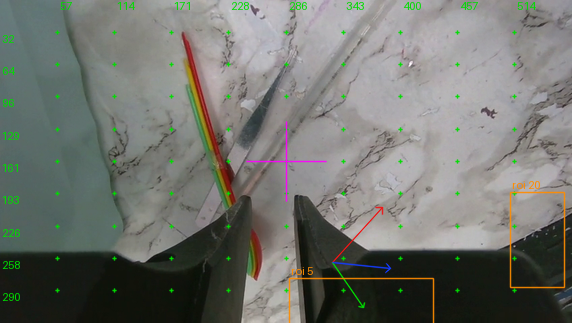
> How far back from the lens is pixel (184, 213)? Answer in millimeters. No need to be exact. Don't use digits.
One hundred eighty-four millimetres.
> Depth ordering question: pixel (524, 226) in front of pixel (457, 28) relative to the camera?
No.
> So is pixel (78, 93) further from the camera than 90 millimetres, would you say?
Yes.
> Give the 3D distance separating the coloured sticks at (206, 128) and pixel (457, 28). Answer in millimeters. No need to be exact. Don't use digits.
One hundred thirty-seven millimetres.
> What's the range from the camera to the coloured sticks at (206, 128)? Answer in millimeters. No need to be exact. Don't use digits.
One hundred fifty-seven millimetres.
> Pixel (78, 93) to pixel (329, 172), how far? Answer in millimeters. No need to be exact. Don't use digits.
One hundred thirty-eight millimetres.
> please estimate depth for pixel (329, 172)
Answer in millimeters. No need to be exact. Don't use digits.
One hundred seventy-three millimetres.
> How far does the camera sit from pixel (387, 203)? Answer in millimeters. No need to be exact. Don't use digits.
One hundred eighty-one millimetres.
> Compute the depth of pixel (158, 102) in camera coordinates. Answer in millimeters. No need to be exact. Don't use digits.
One hundred fifty-eight millimetres.
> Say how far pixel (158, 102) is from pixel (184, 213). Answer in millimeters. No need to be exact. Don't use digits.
Seventy millimetres.
